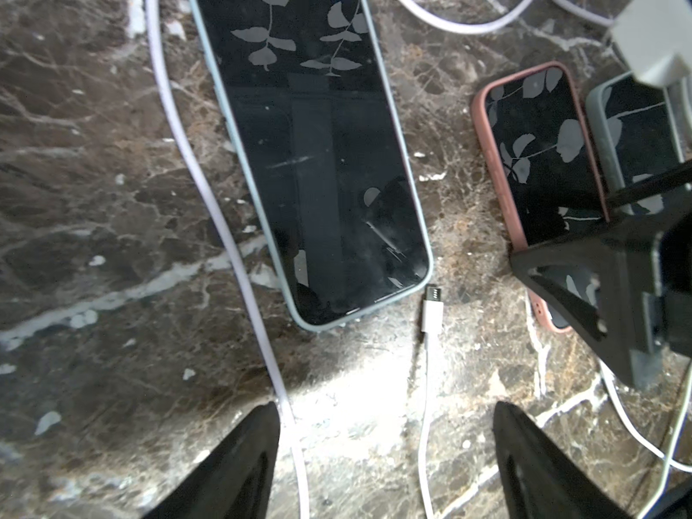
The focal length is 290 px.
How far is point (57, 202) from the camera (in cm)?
10.7
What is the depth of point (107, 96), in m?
0.112
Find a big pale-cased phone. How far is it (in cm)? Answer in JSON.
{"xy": [319, 157], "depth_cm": 13.4}
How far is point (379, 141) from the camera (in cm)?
14.2
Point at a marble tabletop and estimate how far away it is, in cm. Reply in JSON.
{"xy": [90, 225], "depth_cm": 11.0}
